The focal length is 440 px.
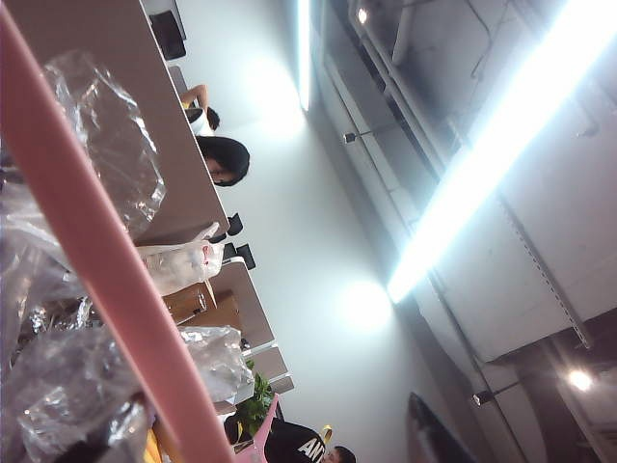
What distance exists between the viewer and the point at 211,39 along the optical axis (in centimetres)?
514.9

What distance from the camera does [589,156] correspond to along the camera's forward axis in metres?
2.08

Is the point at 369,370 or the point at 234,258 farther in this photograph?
the point at 369,370

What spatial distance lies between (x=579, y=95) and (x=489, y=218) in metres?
1.17

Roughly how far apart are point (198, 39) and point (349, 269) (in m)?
3.19

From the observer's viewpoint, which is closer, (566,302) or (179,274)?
(179,274)

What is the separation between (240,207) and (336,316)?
1.72 metres

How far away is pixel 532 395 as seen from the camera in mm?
3741

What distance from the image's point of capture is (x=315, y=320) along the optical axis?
15.792 feet

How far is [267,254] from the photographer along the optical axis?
5043 mm

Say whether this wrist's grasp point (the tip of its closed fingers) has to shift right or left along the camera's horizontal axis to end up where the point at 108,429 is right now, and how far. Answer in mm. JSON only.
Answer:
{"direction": "left", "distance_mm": 29}

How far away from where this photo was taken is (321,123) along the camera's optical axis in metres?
5.92

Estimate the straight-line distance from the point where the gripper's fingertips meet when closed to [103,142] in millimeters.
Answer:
192

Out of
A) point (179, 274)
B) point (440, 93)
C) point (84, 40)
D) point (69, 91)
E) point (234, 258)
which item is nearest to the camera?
point (69, 91)

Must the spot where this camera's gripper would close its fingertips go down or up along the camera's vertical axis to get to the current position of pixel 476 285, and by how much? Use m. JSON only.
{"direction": "down", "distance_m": 0.393}

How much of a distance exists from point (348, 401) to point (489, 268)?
85.36 inches

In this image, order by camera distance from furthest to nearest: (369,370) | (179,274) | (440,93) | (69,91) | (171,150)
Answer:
(369,370) → (440,93) → (179,274) → (171,150) → (69,91)

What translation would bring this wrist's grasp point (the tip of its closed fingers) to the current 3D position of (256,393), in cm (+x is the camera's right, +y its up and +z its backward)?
(-20.3, -53.2, -146.3)

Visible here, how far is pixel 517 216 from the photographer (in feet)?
9.04

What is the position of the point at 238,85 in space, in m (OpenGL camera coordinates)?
(-0.994, 1.875, -5.582)

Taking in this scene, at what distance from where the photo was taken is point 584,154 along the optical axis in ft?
6.92

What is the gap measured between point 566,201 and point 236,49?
4336 millimetres

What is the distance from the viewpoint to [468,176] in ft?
10.05

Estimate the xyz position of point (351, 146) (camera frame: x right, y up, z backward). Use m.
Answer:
(0.440, 1.100, -5.553)

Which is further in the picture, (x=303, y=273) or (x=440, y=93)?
(x=303, y=273)

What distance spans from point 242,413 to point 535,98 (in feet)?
6.48

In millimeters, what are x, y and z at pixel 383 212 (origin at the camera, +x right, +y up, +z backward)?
(798, 240, -5244)
